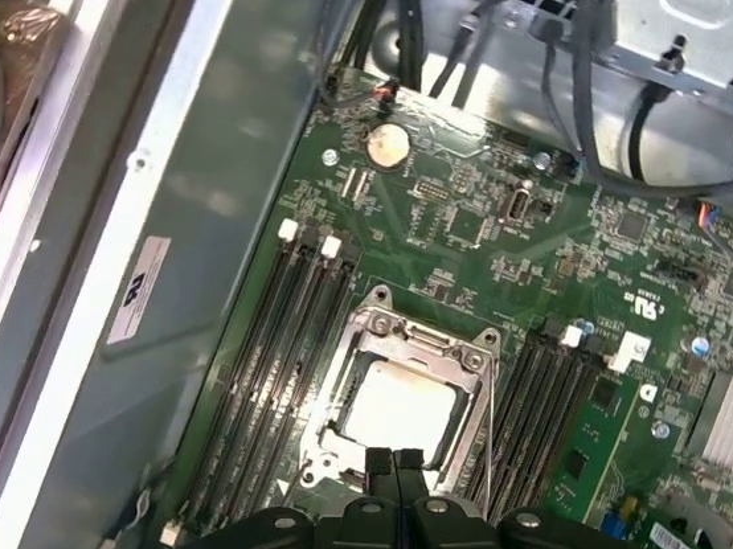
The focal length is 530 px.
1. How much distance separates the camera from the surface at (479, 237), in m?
0.251
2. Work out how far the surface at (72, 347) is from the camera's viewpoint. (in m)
0.101
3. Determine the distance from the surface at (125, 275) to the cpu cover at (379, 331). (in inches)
6.0
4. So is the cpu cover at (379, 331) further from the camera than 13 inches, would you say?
no
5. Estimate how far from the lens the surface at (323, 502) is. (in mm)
250
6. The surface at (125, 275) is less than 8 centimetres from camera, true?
no
